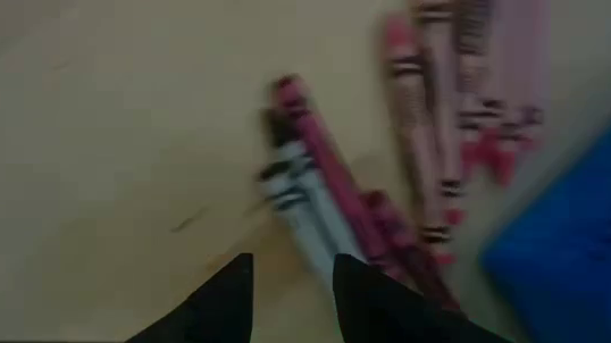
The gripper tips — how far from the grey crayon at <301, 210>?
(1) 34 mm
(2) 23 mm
2

